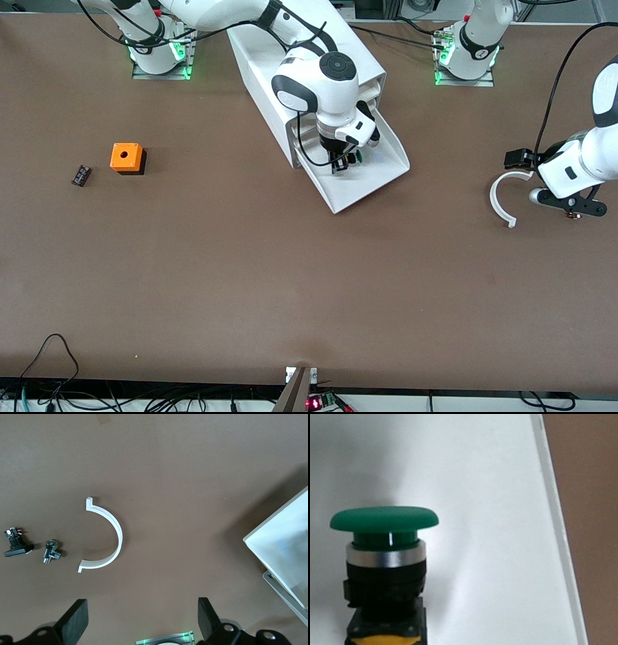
* **proximity winner the button located at (385, 595) vs pixel (465, 510):** the button located at (385, 595)
* **pixel (524, 581) or pixel (607, 443) farther away:** pixel (607, 443)
* **the button located at (385, 595) to pixel (595, 503) straight line:** 221 millimetres
* **lens-to-pixel (550, 630) distance:** 221 millimetres
* **depth at pixel (595, 503):** 292 millimetres
* **spatial distance pixel (550, 630) to pixel (492, 459):** 109 millimetres
